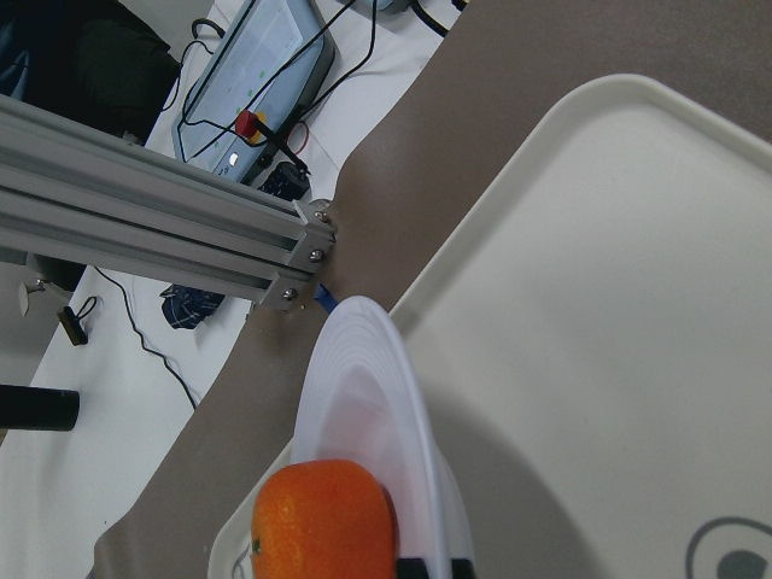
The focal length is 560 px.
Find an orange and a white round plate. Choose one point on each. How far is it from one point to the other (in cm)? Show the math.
Orange: at (323, 520), depth: about 17.7 cm
White round plate: at (398, 411), depth: about 18.0 cm
Difference across the image: about 4.1 cm
Depth difference = 18.0 - 17.7 = 0.3 cm
Total distance = sqrt(difference across the image^2 + depth difference^2) = sqrt(4.1^2 + 0.3^2) = 4.1 cm
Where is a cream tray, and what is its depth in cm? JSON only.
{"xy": [603, 303], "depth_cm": 22.2}
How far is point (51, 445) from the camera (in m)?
1.032
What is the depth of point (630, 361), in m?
0.210
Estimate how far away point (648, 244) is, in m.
0.214
